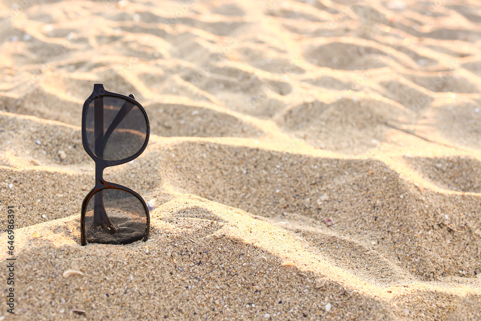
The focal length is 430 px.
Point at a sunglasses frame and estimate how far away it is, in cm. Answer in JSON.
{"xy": [109, 163], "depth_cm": 35.2}
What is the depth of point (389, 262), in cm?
41.1
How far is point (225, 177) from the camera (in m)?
0.507
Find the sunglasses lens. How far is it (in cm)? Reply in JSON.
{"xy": [115, 128], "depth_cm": 36.4}
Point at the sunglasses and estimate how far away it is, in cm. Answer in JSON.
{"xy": [113, 148], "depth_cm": 36.9}
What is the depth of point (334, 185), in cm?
49.3
